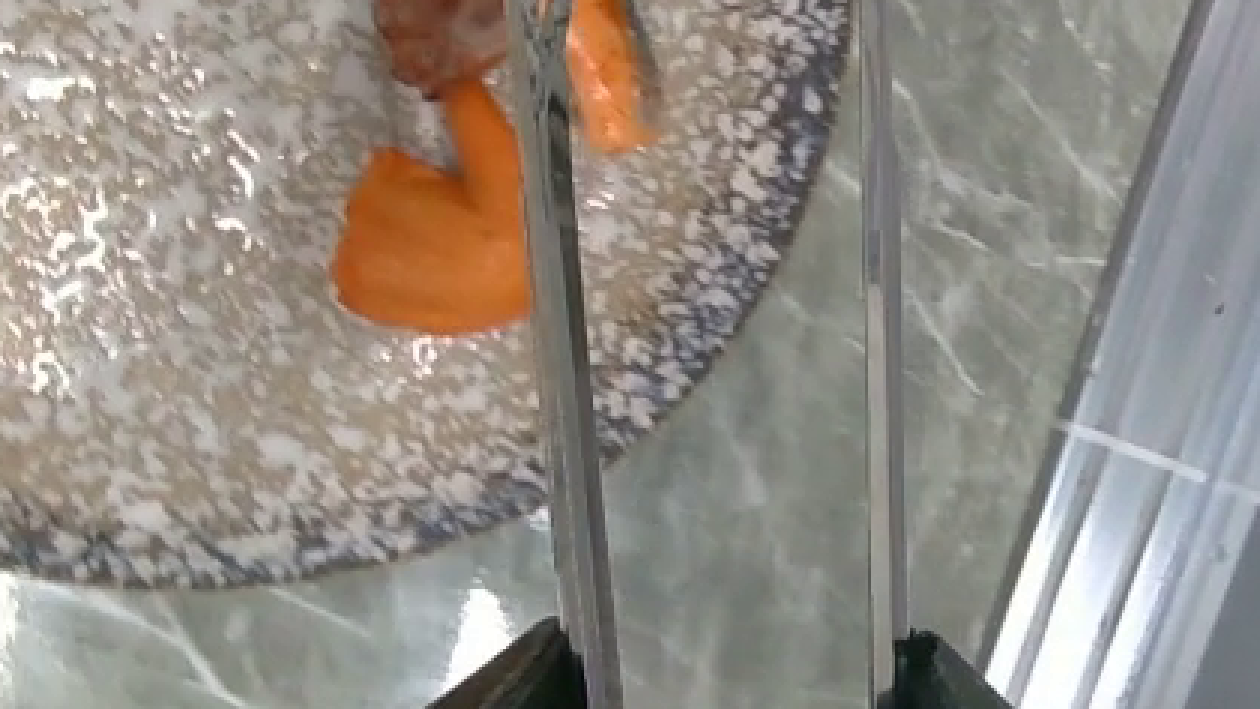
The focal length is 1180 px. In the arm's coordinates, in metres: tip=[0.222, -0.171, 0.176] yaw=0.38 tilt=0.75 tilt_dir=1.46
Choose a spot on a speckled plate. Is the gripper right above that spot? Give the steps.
Speckled plate: pixel (118, 94)
Where the gripper would land: (523, 450)
Offset right in the image ≈ -0.079 m
Offset up in the image ≈ 0.079 m
Image right, in the arm's axes = (cos(yaw), sin(yaw)) = (cos(0.38), sin(0.38)) = (0.929, 0.371)
Image up, in the arm's axes = (-sin(yaw), cos(yaw)) = (-0.371, 0.929)
Move = offset right × image right + offset up × image up = -0.079 × (0.929, 0.371) + 0.079 × (-0.371, 0.929) = (-0.103, 0.044) m
Goal = tip + move = (0.222, -0.171) + (-0.103, 0.044) = (0.119, -0.127) m
Distance to move = √((-0.103)² + 0.044²) = 0.112 m
Lined up (within 0.02 m)? 0.112 ≥ 0.02, so no
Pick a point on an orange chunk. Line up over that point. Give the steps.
Orange chunk: pixel (423, 264)
Where the gripper would land: (523, 450)
Offset right in the image ≈ -0.022 m
Offset up in the image ≈ 0.044 m
Image right, in the arm's axes = (cos(yaw), sin(yaw)) = (cos(0.38), sin(0.38)) = (0.929, 0.371)
Image up, in the arm's axes = (-sin(yaw), cos(yaw)) = (-0.371, 0.929)
Move = offset right × image right + offset up × image up = -0.022 × (0.929, 0.371) + 0.044 × (-0.371, 0.929) = (-0.037, 0.033) m
Goal = tip + move = (0.222, -0.171) + (-0.037, 0.033) = (0.185, -0.138) m
Distance to move = √((-0.037)² + 0.033²) = 0.050 m
Lined up before the move (within 0.02 m)? 0.050 ≥ 0.02, so no
